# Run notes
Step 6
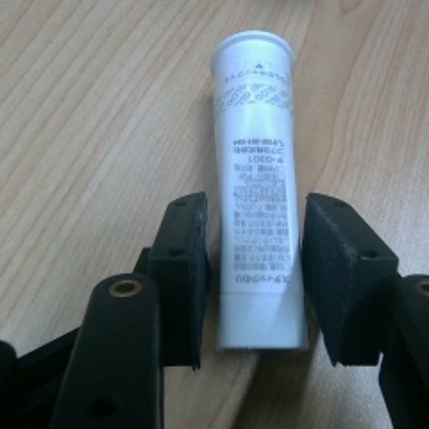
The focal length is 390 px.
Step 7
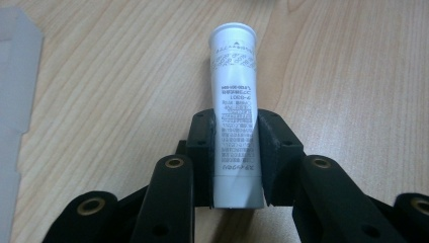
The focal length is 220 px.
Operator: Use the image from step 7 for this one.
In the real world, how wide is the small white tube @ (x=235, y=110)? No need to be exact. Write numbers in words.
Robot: Two centimetres
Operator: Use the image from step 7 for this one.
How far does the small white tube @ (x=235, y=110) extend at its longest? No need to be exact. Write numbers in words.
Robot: Eight centimetres
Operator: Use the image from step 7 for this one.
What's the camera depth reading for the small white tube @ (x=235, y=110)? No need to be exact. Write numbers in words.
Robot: Nine centimetres
